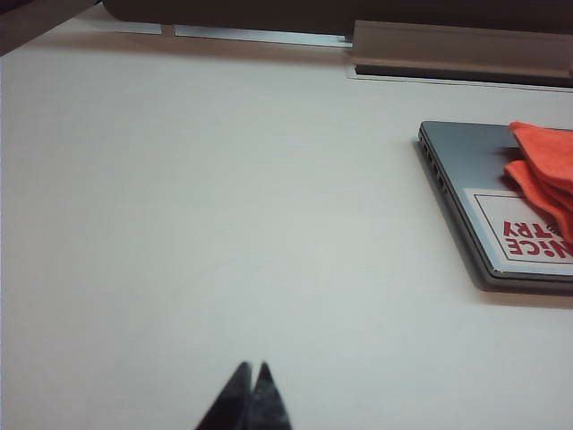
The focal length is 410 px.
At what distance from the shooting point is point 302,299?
10.43 inches

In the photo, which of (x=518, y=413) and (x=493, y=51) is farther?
(x=493, y=51)

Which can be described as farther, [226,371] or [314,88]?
[314,88]

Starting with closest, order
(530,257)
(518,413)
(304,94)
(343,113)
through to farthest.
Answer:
(518,413) < (530,257) < (343,113) < (304,94)

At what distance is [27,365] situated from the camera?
219 millimetres

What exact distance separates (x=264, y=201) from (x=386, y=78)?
0.38 meters

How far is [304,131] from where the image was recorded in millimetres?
465

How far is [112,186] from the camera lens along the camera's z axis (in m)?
0.35

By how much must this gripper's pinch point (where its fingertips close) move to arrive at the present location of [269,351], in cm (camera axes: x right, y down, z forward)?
(-0.5, 4.0, 13.9)

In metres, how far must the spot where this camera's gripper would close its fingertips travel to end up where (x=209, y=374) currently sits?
0.14

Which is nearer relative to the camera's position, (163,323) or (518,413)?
(518,413)

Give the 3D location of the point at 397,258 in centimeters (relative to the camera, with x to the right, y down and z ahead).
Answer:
(7.6, 3.1, 30.1)

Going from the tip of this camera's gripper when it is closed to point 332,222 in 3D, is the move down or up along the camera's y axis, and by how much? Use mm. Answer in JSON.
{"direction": "up", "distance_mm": 33}

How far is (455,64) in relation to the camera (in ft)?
2.29

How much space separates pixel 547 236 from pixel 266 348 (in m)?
0.22

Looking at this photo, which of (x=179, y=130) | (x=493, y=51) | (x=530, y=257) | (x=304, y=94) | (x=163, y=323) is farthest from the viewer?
(x=493, y=51)

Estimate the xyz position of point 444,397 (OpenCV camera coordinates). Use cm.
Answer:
(8.0, 9.6, 21.7)

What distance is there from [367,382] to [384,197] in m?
0.18

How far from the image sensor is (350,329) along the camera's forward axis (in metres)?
0.25

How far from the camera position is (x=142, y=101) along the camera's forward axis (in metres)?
0.50

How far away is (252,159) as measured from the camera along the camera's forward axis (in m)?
0.41

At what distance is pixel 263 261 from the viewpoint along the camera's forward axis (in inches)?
11.47

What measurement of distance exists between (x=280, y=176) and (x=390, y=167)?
0.372 ft

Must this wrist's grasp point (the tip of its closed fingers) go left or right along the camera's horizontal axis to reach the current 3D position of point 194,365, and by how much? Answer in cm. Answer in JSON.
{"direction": "left", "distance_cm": 4.5}

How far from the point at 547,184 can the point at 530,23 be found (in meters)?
0.51

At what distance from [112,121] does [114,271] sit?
0.25 metres

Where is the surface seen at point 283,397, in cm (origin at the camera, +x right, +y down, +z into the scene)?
(-0.6, 9.5, 21.3)
